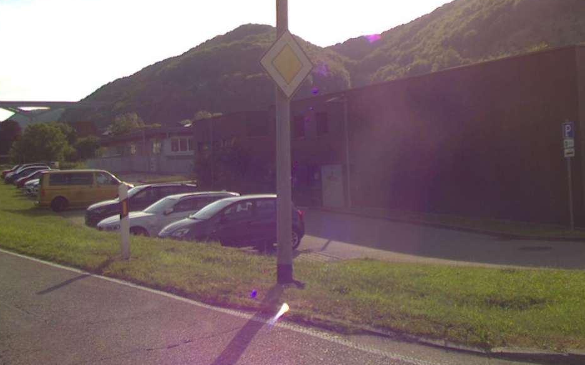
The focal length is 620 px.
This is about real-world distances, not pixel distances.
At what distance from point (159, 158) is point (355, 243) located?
54.1 metres

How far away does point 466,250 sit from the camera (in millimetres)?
16207

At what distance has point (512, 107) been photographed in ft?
70.7

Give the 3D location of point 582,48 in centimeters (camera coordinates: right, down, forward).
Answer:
(908, -406, 1927)

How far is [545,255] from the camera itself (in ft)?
47.0

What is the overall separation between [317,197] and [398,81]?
946 centimetres

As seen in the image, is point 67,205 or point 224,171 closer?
point 67,205

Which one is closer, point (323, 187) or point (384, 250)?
point (384, 250)

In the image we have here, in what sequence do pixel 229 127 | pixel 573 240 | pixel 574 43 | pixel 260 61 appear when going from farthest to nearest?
pixel 229 127 > pixel 574 43 > pixel 573 240 > pixel 260 61

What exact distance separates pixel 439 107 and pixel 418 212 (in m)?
4.58

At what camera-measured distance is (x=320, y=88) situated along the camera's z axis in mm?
7223

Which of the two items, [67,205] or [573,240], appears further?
[67,205]

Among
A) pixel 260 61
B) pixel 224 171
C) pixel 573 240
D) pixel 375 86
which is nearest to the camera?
pixel 260 61

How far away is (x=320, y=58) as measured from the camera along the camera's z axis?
23.5 feet

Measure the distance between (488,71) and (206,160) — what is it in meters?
25.8

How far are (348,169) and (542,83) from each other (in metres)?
8.91

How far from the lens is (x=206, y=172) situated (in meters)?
44.0

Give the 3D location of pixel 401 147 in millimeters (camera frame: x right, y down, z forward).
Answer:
(4767, -1474, 27034)

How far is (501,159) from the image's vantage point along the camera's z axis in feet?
73.1

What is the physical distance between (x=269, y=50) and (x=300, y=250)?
419 inches

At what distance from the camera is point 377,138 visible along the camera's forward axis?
94.5ft

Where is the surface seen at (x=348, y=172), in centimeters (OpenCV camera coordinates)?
(238, -41, 2664)

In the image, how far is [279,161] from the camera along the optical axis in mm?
34635
